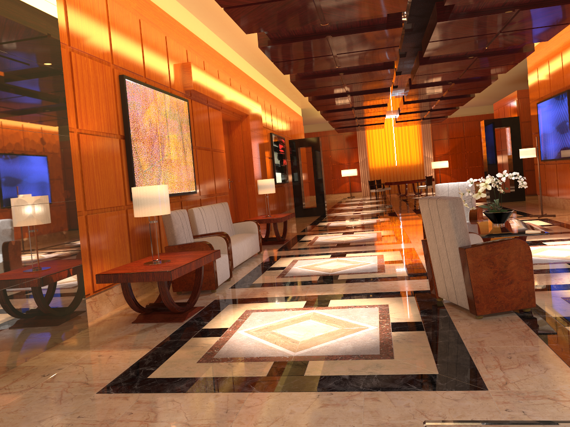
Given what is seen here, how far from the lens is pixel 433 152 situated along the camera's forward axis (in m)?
26.1

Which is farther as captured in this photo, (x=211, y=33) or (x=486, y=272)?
(x=211, y=33)

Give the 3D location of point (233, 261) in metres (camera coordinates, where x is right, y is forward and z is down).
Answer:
(-0.71, 6.81, 0.94)

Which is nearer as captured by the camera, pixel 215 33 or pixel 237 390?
pixel 237 390

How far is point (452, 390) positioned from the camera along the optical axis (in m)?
2.66

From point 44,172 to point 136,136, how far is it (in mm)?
1759

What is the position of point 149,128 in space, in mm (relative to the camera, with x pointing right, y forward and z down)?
(-1704, 6202, -819)

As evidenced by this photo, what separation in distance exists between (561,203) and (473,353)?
975cm

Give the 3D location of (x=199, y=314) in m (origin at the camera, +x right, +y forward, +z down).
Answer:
(-0.82, 4.71, 1.16)

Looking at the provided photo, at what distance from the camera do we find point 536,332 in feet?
11.3

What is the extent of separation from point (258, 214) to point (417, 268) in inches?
217

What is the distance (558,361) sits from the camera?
2.92 meters

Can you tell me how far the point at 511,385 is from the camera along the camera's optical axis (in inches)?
105

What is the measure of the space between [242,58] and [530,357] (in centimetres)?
986

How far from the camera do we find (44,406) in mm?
2923

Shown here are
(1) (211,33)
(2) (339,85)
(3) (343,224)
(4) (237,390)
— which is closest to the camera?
(4) (237,390)

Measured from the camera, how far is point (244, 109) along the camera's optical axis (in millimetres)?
10609

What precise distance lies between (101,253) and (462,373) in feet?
11.9

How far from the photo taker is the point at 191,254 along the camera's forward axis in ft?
16.7

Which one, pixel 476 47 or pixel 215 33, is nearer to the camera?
pixel 476 47

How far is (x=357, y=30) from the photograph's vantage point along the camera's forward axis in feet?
23.9

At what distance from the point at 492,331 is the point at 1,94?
4.05 metres

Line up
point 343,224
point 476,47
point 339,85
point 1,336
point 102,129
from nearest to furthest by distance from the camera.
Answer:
point 1,336 → point 102,129 → point 476,47 → point 339,85 → point 343,224
